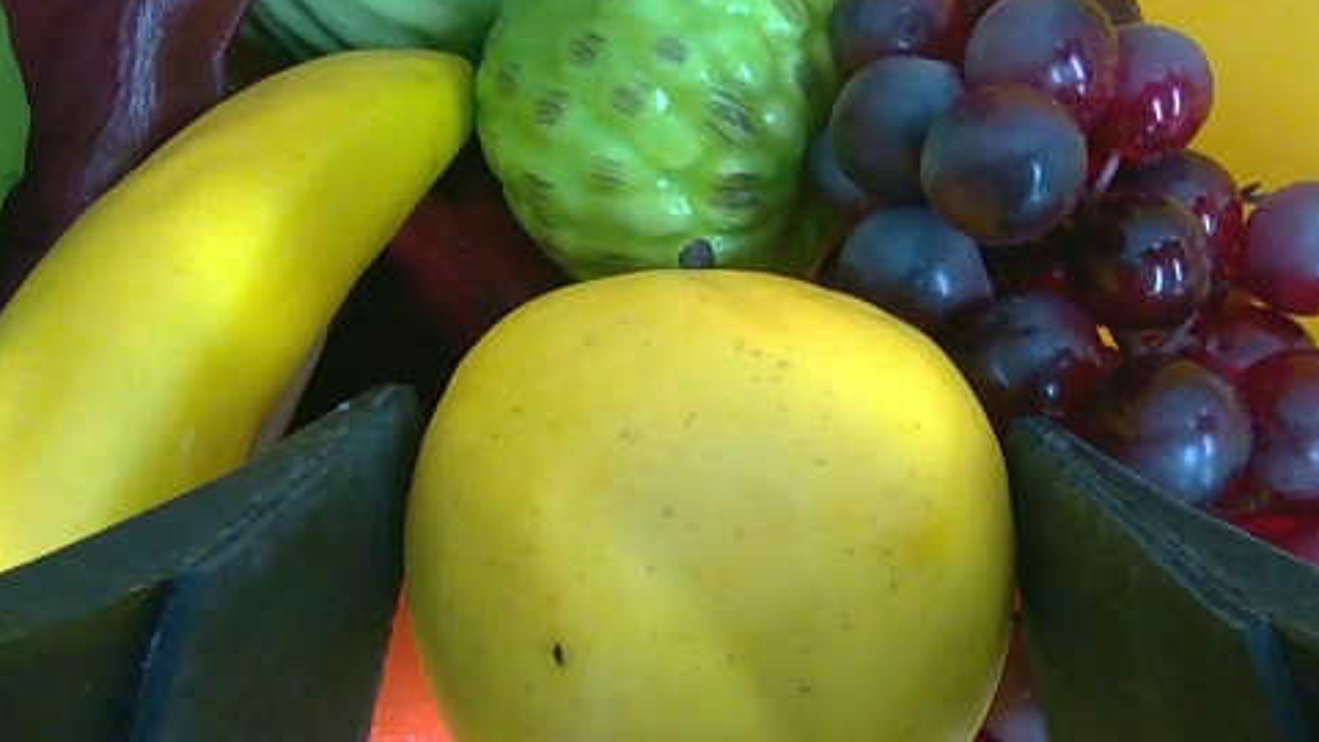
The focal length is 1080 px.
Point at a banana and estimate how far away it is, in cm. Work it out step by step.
Location: (141, 355)
Opposite edges: (47, 255), (271, 410)
Size in the image = √((271 - 47)² + (410 - 255)²) = 272 px
Physical size ≈ 3.4 cm
Depth = focal length × physical size / size in the image = 1080 × 3.4 / 272 = 13.5 cm
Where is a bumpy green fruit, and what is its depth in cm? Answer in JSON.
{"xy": [655, 86], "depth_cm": 16.3}
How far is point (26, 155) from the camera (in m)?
0.160
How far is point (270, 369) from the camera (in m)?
0.145
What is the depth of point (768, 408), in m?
0.108
